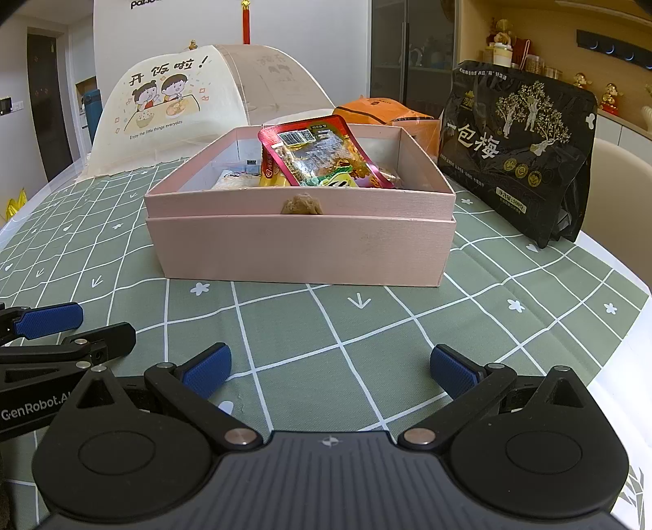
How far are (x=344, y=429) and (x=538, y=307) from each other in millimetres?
157

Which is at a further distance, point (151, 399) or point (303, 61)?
point (303, 61)

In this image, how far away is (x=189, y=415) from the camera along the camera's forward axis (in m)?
0.060

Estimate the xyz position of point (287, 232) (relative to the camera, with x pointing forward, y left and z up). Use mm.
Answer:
(176, 25, 25)

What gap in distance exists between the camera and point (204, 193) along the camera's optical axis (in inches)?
6.47

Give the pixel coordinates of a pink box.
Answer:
(302, 252)

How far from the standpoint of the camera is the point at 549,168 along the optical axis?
0.711ft

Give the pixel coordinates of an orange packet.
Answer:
(382, 110)

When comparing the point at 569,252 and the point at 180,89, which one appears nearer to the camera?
the point at 569,252

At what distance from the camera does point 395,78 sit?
1529 millimetres

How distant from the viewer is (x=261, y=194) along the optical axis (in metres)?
0.164

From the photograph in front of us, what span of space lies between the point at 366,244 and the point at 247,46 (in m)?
0.729

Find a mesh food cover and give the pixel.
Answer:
(195, 106)

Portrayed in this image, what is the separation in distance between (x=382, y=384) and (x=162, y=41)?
2.071m

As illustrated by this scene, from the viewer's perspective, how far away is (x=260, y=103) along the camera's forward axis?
1.759 ft

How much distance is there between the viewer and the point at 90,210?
1.060 ft

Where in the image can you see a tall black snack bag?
[517, 146]

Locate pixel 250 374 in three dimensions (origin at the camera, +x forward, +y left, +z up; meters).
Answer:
(0.145, 0.041, -0.051)

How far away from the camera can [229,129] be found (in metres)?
0.459

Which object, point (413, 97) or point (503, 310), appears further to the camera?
point (413, 97)
